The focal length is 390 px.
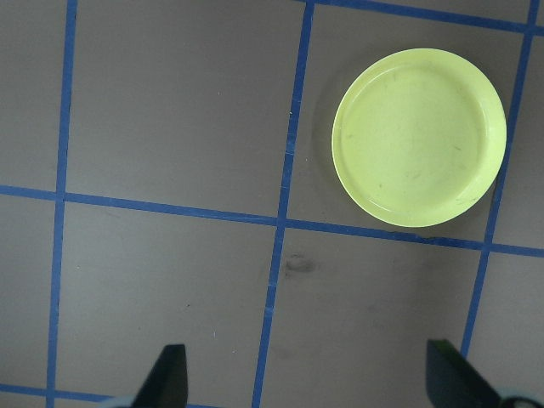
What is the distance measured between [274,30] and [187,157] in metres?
0.165

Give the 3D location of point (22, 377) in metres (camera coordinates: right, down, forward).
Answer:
(-0.303, 0.209, 0.468)

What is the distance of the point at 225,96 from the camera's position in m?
0.423

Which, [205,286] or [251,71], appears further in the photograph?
[205,286]

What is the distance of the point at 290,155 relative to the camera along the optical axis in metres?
0.434

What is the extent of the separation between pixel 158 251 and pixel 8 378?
24.5 cm

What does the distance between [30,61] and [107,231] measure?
19.7 cm

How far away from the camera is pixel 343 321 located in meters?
0.466

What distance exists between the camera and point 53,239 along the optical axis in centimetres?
44.3

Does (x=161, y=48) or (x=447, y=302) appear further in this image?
(x=447, y=302)

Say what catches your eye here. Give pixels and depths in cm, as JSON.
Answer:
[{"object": "yellow plate", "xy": [417, 137], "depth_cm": 43.1}]

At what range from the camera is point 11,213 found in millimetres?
437

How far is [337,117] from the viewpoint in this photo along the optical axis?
16.47 inches

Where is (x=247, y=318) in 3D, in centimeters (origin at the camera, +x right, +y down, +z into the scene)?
(-3.3, 13.5, 46.3)

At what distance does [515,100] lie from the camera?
1.411 feet

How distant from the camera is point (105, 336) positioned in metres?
0.462

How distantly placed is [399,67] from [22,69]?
39.8 centimetres
